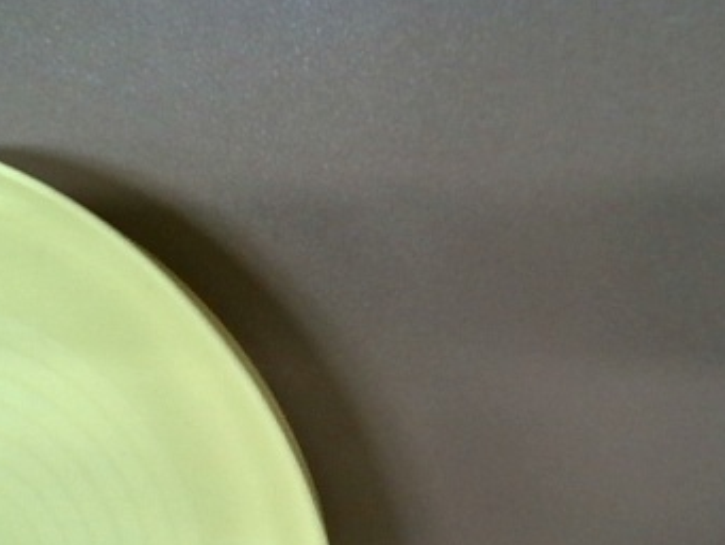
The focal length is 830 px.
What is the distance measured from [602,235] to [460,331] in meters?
0.029

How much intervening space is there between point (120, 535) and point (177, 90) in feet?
0.291

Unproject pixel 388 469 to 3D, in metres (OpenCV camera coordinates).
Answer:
(0.005, 0.037, 0.153)

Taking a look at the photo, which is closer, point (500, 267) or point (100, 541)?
point (500, 267)

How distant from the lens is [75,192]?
16.1 cm

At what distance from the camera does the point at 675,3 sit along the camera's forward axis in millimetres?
129

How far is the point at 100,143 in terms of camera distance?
157 millimetres

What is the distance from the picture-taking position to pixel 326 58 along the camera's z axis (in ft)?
0.474

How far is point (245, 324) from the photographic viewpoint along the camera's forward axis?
0.156 m

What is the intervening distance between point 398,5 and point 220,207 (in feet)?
0.155

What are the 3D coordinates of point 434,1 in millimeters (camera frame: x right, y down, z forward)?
(12, -44, 138)

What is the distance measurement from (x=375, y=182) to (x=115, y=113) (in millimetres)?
51

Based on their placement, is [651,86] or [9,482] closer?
[651,86]

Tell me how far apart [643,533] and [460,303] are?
0.053 metres

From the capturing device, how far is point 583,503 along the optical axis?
5.68 inches

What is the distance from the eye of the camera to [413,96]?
0.142m

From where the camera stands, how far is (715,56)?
5.07 inches

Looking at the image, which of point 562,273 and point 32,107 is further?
point 32,107

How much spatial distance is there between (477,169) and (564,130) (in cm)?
1.5

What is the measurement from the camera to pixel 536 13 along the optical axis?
13.5cm

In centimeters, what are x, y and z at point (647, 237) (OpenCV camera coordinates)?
(4.6, -0.6, 13.5)
